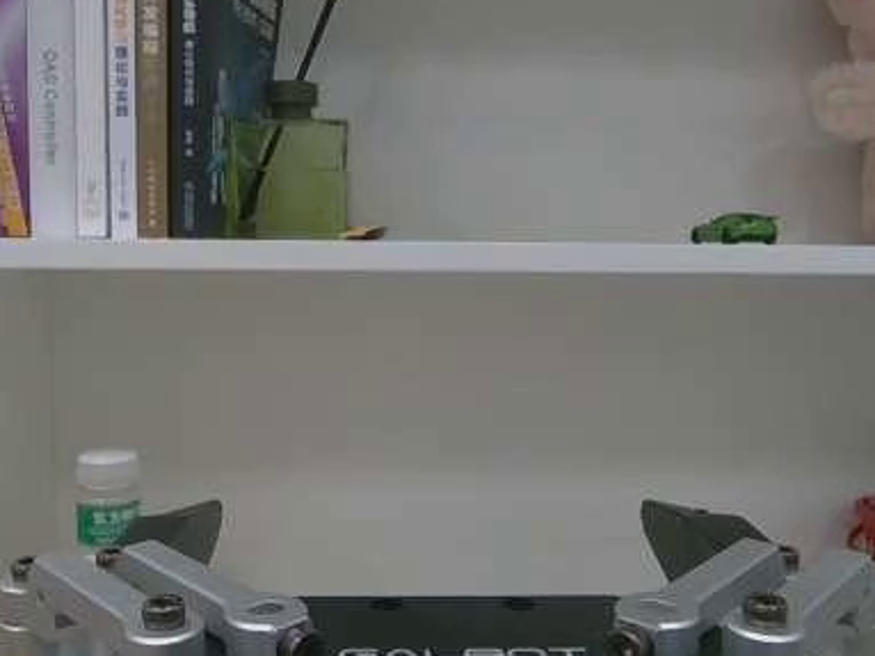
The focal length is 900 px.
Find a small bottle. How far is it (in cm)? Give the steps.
Location: (106, 472)
Opposite edges: (76, 499), (138, 499)
Apparent size = 138 - 76 = 62 px
Actual size: about 3.9 cm
Distance = focal length * actual size / apparent size = 900 * 3.9 / 62 = 56.6 cm
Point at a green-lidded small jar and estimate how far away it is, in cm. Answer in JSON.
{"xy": [289, 156], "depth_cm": 66.2}
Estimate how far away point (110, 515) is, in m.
0.585
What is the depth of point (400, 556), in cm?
81.3
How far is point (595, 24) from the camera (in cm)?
78.6
